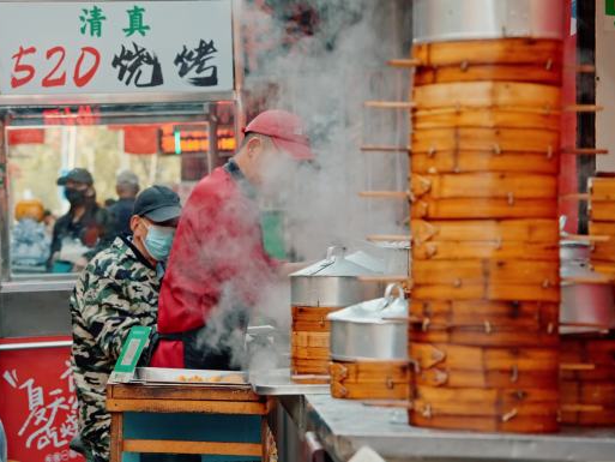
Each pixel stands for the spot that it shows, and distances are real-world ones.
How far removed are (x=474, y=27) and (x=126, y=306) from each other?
3874 mm

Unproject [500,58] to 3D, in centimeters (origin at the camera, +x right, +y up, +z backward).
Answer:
(52, 46, -346)

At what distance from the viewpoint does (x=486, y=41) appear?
346 cm

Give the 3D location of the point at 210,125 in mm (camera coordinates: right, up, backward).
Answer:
(-767, 834, -10125)

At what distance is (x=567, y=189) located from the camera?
5.55 metres

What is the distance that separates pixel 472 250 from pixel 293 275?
64.2 inches

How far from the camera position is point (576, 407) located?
366 centimetres

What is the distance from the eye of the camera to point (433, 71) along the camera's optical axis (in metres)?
3.52

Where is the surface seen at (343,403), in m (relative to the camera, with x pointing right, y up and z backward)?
(0.11, -0.54, -4.04)

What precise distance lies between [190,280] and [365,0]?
12.6 ft

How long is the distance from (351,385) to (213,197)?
2079 millimetres

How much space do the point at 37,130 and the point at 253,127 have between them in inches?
210

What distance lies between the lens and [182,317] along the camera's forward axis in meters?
6.01

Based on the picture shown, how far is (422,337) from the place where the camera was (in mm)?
3521

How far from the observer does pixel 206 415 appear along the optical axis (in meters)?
5.75

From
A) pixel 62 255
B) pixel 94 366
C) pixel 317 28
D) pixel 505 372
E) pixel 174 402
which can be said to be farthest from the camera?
pixel 62 255

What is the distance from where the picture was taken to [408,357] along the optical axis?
3655 mm

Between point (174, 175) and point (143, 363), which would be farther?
point (174, 175)

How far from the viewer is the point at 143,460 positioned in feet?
19.7

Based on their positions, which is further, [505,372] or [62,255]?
[62,255]

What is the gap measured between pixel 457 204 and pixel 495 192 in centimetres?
11

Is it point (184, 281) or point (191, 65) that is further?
point (191, 65)

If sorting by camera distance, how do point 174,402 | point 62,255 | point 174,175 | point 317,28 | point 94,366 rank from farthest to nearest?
point 174,175 > point 62,255 > point 317,28 > point 94,366 > point 174,402
